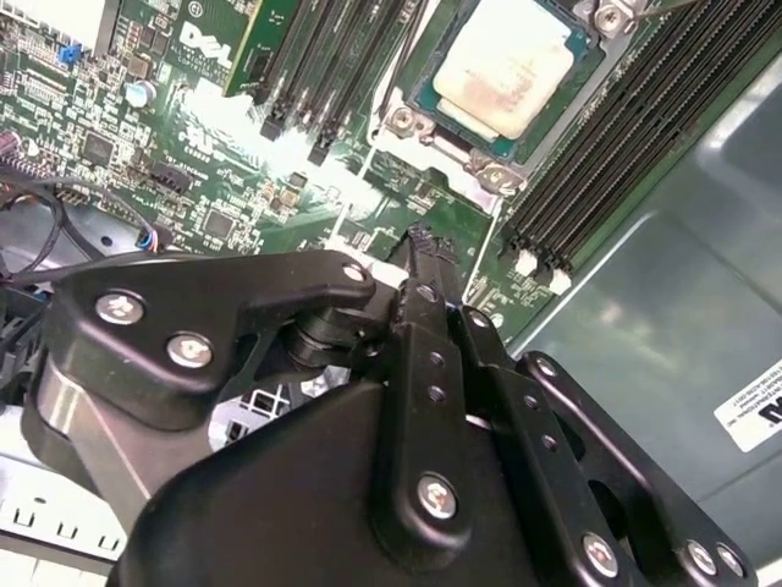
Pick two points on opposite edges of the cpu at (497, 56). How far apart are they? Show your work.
True size ≈ 4.3 cm
Opposite edges: (460, 31), (551, 93)
Apparent size = √((551 - 460)² + (93 - 31)²) = 110 px
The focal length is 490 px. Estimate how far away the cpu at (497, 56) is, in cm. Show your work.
Depth = focal length × true size / apparent size = 490 × 4.3 / 110 = 19.2 cm
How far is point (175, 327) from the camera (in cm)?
7.2
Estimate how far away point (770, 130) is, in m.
0.181
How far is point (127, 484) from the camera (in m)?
0.061
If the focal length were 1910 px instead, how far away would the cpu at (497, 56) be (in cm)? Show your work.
Depth = focal length × true size / apparent size = 1910 × 4.3 / 110 = 74.7 cm
